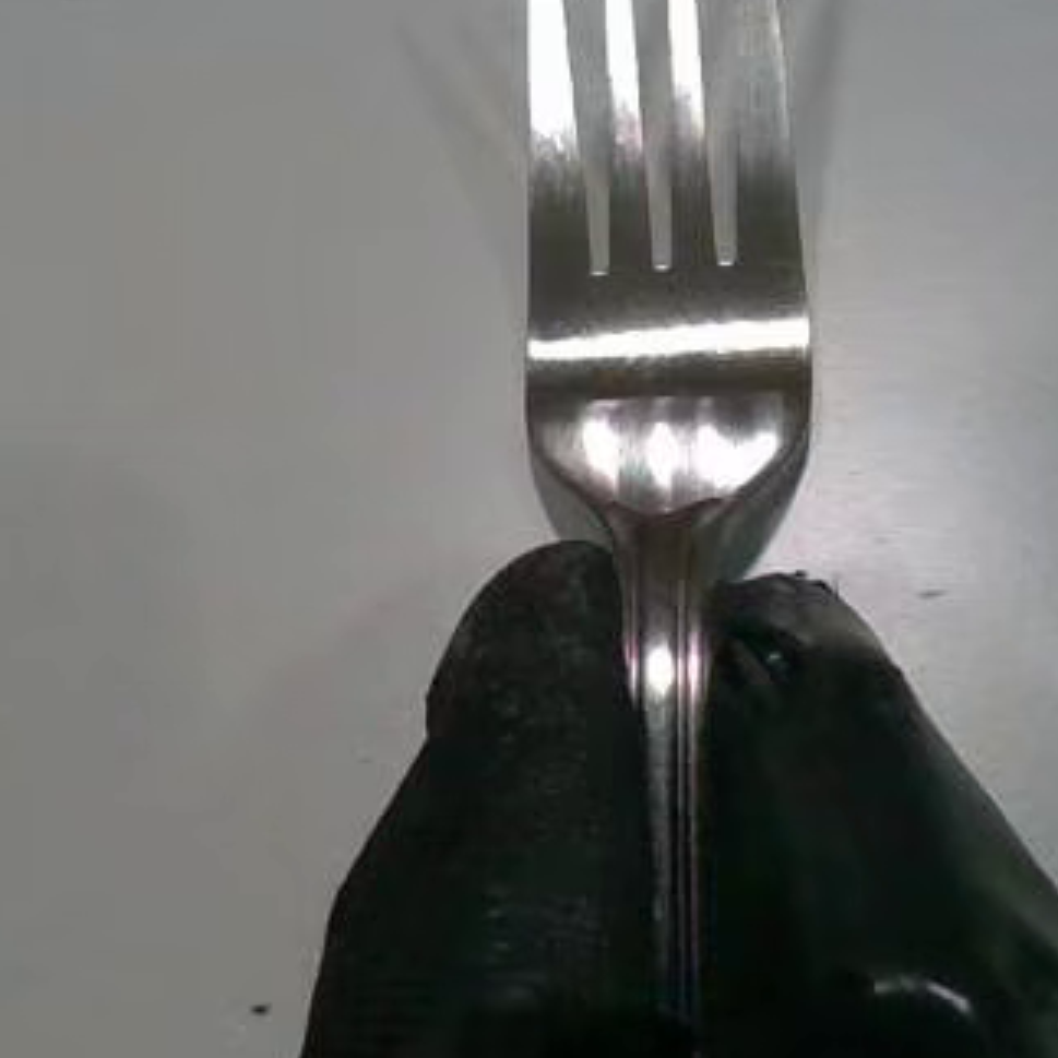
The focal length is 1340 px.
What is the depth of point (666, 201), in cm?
12.3
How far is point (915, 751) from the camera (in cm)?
8.0
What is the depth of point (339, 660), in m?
0.113
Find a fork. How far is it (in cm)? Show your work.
Location: (669, 365)
Edge pixels: (529, 432), (807, 432)
Apparent size = 807 − 529 = 278 px
Real size ≈ 2.3 cm
Distance = focal length × real size ÷ apparent size = 1340 × 2.3 ÷ 278 = 11.1 cm
